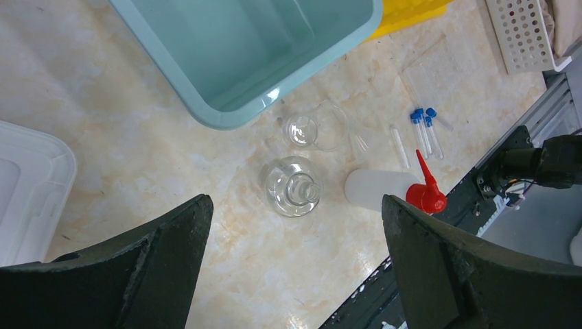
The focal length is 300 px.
Prompt: Is the white lid located right of the jaws in this frame? Answer in JSON.
Response: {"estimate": false}

Prompt: With the white lid as the goal, is the required motion of the teal bin at (235, 51) to the left or to the right in the image? Answer in JSON.
Response: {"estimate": "left"}

Prompt: Which way, up or down in the image, would the teal bin at (235, 51) have to slide to end up at the white lid? Answer in JSON.
Response: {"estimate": "down"}

Prompt: Moving forward 9.7 in, would the gripper's fingertips go farther than the white lid? Answer in JSON.
Response: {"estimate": true}

Prompt: Does the gripper overshoot the teal bin at (235, 51) with its fingertips when it advances 8 in in its pointing direction? Answer in JSON.
Response: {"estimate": false}

